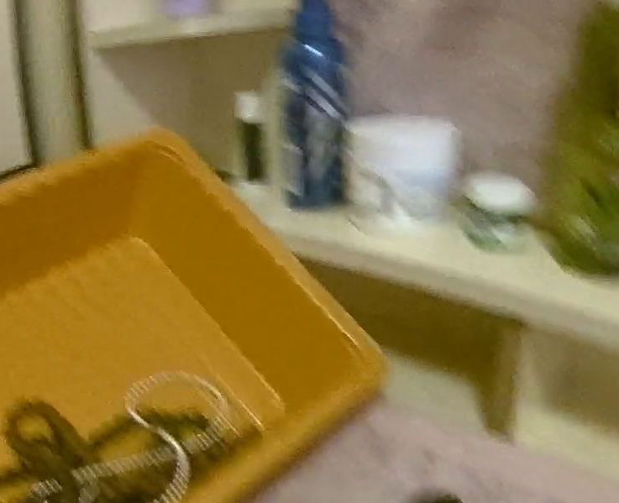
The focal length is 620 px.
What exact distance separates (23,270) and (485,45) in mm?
292

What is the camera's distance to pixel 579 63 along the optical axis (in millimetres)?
274

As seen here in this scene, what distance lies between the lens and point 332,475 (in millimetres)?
304

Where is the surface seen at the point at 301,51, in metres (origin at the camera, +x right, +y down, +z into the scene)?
(-0.007, -0.122, 0.366)

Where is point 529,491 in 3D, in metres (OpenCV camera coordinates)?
(0.109, 0.117, 0.280)

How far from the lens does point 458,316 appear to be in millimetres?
416

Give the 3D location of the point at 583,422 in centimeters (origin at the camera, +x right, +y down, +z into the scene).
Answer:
(16.3, 9.8, 33.7)

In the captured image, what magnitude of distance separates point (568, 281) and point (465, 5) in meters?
0.169

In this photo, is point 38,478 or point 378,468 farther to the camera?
point 378,468

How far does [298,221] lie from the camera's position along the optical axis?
0.383 m

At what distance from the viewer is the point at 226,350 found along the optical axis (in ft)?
1.242

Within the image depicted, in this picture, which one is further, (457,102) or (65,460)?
(457,102)

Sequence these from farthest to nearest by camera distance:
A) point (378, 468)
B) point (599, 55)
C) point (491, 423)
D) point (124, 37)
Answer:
point (124, 37) → point (491, 423) → point (378, 468) → point (599, 55)

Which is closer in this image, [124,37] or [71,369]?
[71,369]

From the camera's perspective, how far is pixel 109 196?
1.237 ft

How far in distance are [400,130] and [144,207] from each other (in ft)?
0.552

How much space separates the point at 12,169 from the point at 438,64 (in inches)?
18.76

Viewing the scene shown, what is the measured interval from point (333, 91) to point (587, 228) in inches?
6.74

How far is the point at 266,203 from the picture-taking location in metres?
0.414

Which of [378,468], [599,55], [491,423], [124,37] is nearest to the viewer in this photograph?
[599,55]

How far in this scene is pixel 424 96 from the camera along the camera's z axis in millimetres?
368

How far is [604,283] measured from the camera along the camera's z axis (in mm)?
285

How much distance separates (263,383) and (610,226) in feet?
0.712
